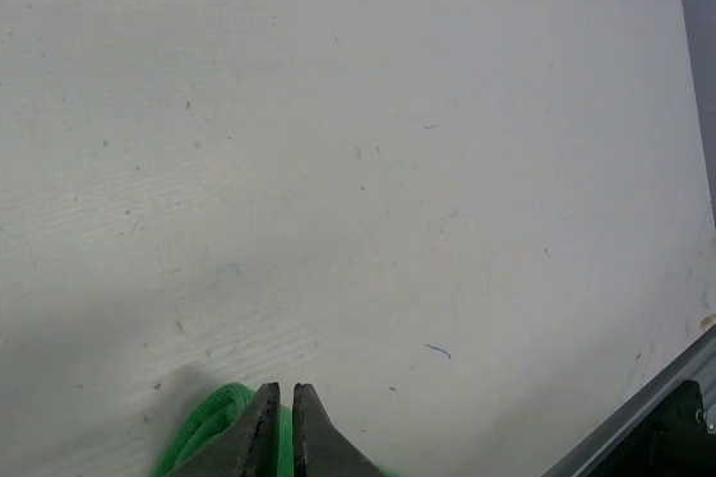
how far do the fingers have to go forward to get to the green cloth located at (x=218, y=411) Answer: 3.9 centimeters forward.
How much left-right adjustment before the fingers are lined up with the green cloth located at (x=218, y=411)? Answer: About 3.7 centimeters to the left, I think.
